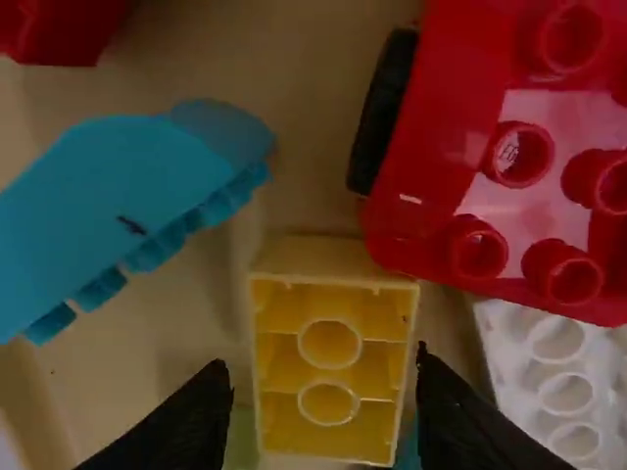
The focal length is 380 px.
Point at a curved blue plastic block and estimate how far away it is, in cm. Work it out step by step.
Pixel: (119, 193)
Endpoints: (65, 133), (155, 266)
Size in the image = sqrt((155 - 65)**2 + (266 - 133)**2) = 161 px
Actual size ~ 2.6 cm
Depth = focal length * actual size / size in the image = 380 * 2.6 / 161 = 6.1 cm
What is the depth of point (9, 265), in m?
0.068
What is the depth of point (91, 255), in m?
0.066
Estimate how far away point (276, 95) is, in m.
0.080
